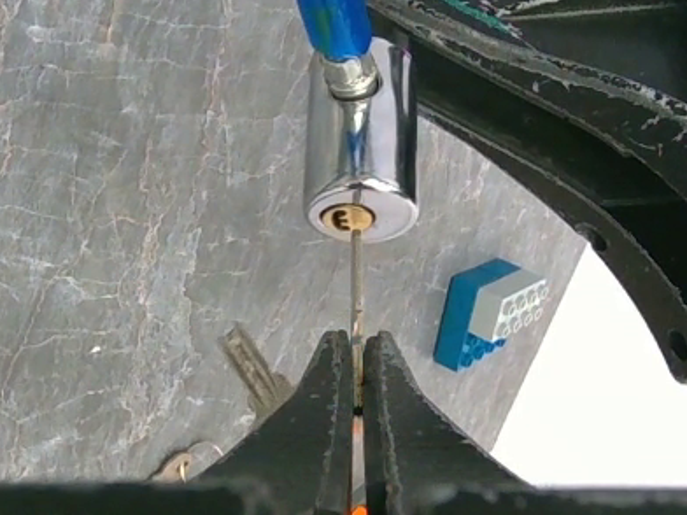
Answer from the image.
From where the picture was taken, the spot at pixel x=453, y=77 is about 0.183 metres away.
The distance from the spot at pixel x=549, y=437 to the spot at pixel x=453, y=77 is 0.573 metres.
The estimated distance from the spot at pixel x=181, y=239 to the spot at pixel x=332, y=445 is 0.225 metres.
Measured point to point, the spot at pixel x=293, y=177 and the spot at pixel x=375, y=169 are 0.192 metres apart.
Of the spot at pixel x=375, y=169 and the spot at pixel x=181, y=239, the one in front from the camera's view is the spot at pixel x=375, y=169.
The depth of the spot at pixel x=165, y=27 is 0.262 metres.
